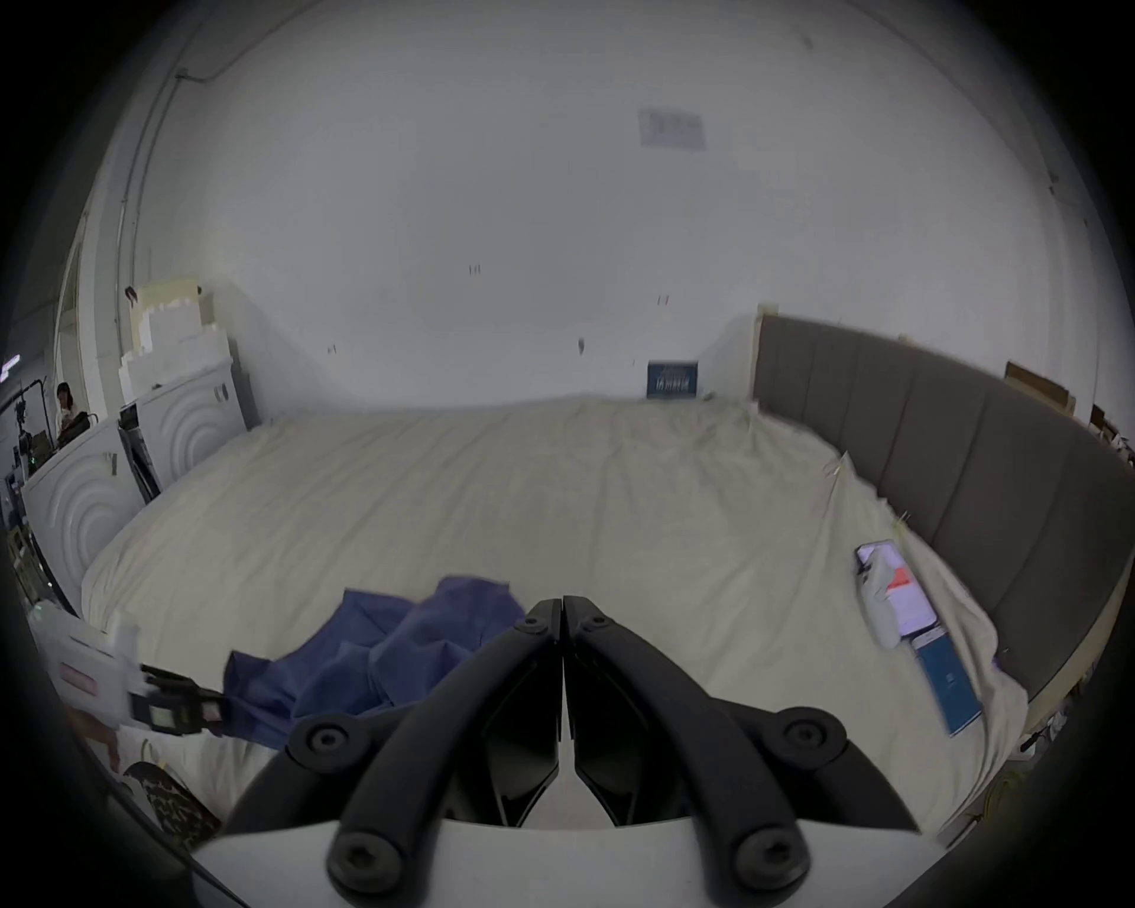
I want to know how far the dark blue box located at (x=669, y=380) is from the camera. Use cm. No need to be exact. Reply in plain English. It's 110 cm away.
